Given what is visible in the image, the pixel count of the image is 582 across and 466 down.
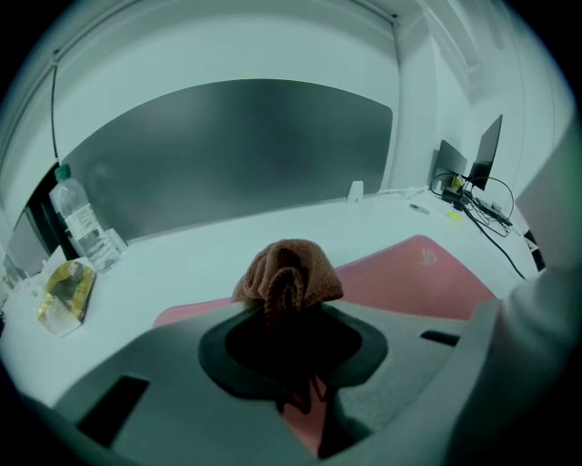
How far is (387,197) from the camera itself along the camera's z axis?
1.220 ft

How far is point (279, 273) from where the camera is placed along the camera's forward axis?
91mm

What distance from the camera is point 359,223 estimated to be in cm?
25.4

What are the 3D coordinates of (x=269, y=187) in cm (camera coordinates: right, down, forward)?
(-4.1, -8.5, 25.6)

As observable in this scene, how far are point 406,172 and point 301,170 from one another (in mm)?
736

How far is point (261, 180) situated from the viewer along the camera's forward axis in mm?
243

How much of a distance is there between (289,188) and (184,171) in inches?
7.71

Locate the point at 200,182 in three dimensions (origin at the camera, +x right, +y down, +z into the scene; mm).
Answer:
(-156, -86, 206)

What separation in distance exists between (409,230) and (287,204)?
10.36 inches

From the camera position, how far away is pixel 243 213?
268 millimetres

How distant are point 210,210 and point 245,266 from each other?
5.57 inches

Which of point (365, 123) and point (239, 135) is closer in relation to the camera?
point (239, 135)

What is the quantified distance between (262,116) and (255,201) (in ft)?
0.503

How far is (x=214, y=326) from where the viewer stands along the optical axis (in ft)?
0.191

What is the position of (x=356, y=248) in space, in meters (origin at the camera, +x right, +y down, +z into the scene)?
(0.100, 0.025, 0.197)

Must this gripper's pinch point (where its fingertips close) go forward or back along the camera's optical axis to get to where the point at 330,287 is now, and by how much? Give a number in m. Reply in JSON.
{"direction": "back", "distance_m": 0.022}

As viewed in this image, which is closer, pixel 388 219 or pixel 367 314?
pixel 367 314

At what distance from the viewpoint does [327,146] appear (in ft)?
0.795

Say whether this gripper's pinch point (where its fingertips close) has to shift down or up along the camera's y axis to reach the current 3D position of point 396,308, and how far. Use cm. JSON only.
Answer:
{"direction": "down", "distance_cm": 2.9}

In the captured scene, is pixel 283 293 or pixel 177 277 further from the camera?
pixel 177 277

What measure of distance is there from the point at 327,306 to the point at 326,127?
288 mm

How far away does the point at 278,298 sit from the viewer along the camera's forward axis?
0.281ft

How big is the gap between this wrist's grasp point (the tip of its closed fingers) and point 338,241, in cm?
12.9

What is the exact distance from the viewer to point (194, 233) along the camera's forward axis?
9.36 inches

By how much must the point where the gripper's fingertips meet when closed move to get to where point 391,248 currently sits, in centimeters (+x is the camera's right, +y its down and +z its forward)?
(15.2, -2.7, 8.0)

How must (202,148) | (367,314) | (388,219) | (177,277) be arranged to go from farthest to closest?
1. (388,219)
2. (202,148)
3. (177,277)
4. (367,314)

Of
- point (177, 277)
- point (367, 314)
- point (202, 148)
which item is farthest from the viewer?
point (202, 148)
